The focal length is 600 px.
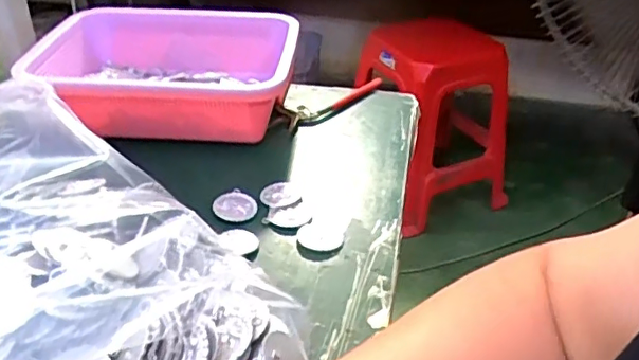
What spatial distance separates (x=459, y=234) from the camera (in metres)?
1.589

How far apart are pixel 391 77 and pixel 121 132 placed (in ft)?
3.231

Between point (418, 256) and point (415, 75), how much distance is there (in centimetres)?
45.3

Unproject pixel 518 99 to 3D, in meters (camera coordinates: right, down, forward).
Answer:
(0.732, -0.297, 2.186)

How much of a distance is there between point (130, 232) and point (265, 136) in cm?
20.1

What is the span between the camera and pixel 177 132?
59.2 cm

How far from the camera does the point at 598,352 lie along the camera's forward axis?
11.09 inches

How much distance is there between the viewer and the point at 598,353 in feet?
0.924

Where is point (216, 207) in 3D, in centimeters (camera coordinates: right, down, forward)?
(-8.9, 2.3, 51.9)

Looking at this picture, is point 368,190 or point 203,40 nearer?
point 368,190

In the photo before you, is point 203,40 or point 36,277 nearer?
point 36,277

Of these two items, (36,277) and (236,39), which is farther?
(236,39)

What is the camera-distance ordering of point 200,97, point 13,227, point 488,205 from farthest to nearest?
point 488,205, point 200,97, point 13,227

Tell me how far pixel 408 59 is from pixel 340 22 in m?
0.717

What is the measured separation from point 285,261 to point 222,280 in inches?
3.16

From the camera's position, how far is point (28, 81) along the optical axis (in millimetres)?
548

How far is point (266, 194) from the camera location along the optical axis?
543 mm

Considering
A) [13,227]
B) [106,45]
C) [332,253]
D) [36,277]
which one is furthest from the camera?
[106,45]

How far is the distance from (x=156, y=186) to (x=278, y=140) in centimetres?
16.6

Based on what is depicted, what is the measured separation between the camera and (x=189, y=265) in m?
0.397

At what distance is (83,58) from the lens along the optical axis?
67.4cm

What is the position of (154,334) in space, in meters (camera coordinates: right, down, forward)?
(-0.097, 0.090, 0.354)

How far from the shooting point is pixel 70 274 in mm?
368
